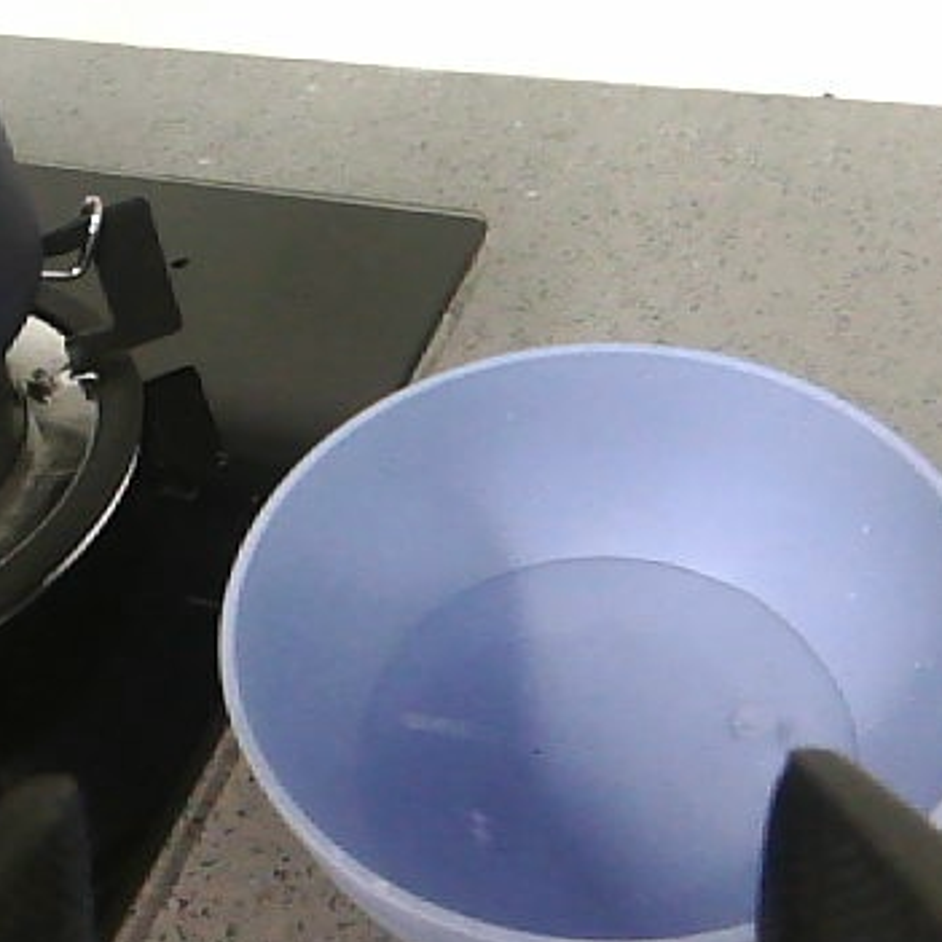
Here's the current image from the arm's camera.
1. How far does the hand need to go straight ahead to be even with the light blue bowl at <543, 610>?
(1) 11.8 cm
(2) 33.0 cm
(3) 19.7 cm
3
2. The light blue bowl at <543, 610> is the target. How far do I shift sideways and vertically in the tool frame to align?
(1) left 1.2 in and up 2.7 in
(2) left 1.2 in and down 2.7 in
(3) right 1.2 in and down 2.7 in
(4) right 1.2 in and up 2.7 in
3
